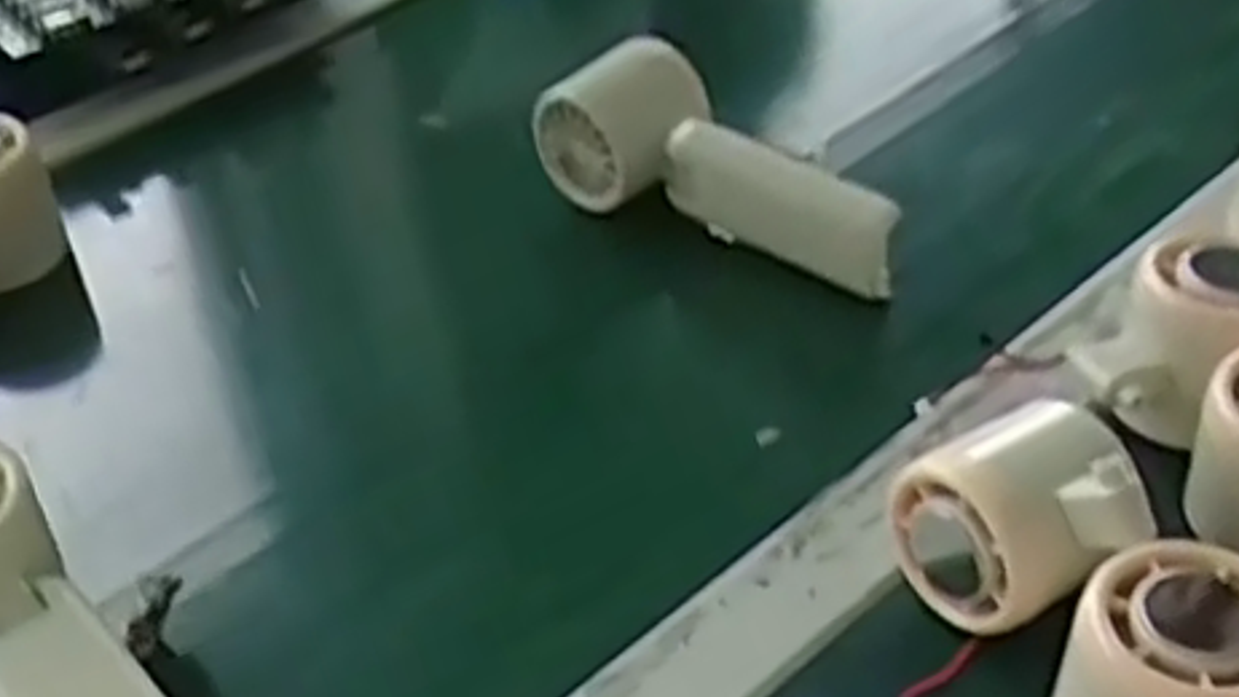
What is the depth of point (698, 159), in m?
0.593
